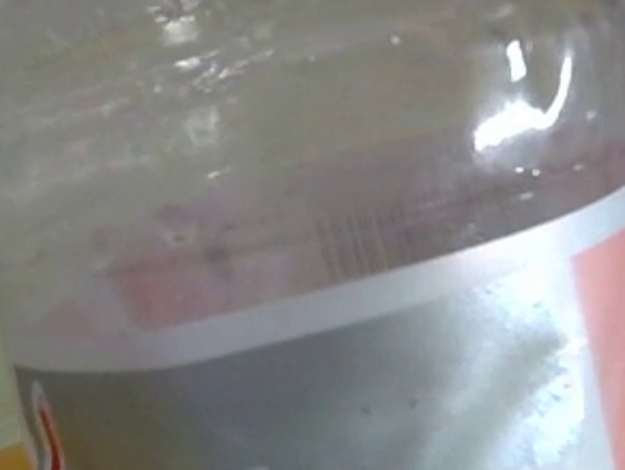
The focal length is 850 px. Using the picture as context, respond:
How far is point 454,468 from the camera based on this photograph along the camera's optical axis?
0.053 meters

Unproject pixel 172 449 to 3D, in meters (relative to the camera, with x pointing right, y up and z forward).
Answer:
(-0.009, -0.014, 0.057)

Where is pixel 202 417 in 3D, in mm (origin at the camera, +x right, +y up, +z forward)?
(-7, -11, 55)

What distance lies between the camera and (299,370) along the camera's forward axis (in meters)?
0.053

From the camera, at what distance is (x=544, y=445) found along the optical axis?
0.178 feet

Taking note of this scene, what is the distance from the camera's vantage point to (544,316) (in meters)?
0.054

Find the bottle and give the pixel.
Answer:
(310,166)

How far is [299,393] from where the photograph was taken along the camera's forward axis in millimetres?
53

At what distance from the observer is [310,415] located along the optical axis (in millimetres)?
53

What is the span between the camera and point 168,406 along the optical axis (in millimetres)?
56

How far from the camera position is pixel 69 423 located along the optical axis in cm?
6.1
